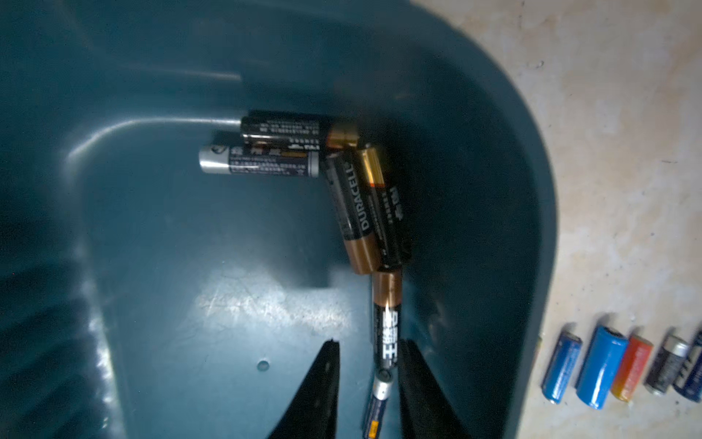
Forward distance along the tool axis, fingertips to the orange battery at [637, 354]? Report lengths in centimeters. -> 4.7 centimeters.
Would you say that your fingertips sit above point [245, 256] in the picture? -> Nope.
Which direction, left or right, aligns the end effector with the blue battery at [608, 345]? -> Right.
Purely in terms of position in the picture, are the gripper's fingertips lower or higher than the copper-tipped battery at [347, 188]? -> Lower.
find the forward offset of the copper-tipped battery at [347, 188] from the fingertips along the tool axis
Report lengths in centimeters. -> 2.9 centimeters.
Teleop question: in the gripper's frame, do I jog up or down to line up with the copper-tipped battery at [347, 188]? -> Up.
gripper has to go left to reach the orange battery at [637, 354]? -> Nope.
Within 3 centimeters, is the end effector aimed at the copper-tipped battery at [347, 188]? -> Nope.
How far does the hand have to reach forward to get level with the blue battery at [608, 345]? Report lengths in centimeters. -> 4.2 centimeters.
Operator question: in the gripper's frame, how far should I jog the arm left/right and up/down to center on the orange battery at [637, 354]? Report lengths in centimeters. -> 18.5 centimeters right, 6.2 centimeters down.
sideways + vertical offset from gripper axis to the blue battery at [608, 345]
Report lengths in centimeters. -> 15.5 centimeters right, 4.8 centimeters down.
